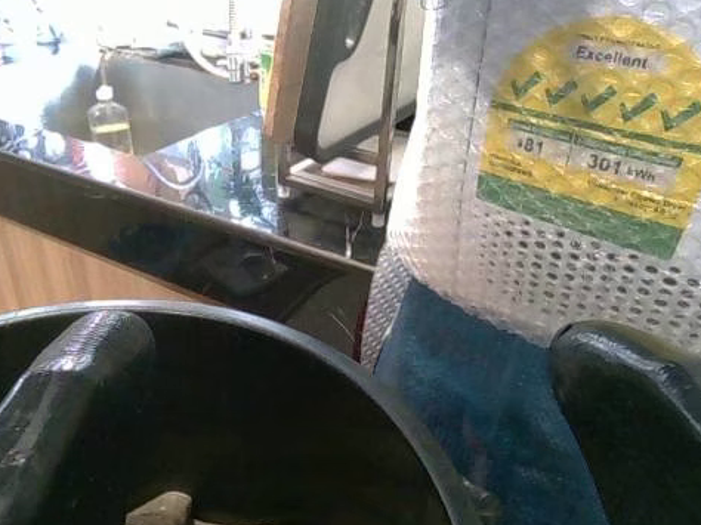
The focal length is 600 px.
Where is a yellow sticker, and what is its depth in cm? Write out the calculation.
Position in the image: (604, 130)
Edge pixels: (571, 227), (639, 21)
Apparent span = √((639 - 571)² + (227 - 21)²) = 217 px
Actual span ≈ 8.2 cm
Distance = focal length · actual span / apparent span = 600 · 8.2 / 217 = 22.7 cm
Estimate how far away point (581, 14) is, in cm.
20.7
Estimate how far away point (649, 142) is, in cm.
21.3
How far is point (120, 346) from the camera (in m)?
0.086
